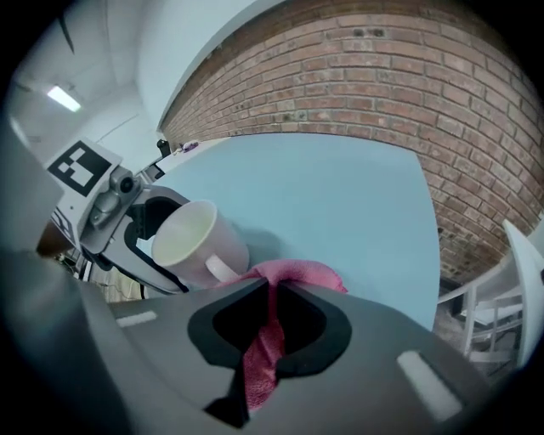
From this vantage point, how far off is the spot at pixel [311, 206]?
215 millimetres
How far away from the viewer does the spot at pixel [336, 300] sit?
64 millimetres
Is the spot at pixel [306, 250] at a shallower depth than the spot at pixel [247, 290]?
No
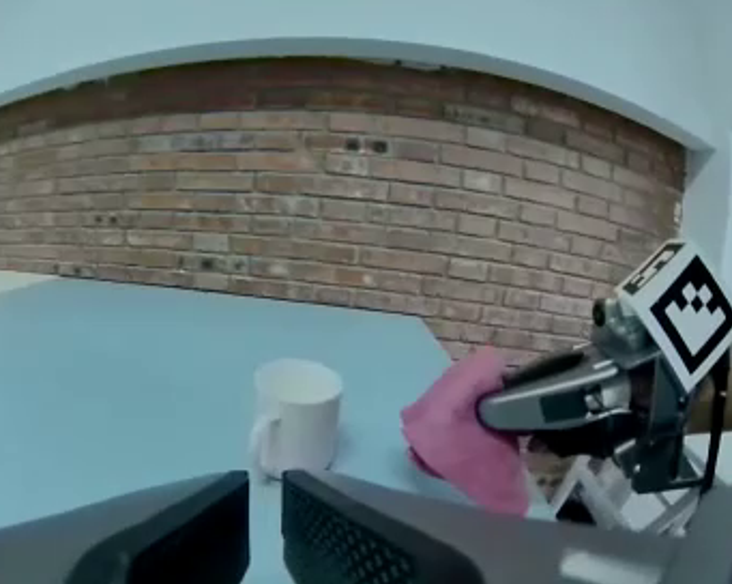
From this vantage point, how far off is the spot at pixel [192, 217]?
791 millimetres
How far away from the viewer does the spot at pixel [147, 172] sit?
746 millimetres
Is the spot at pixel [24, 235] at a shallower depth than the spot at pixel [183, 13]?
No
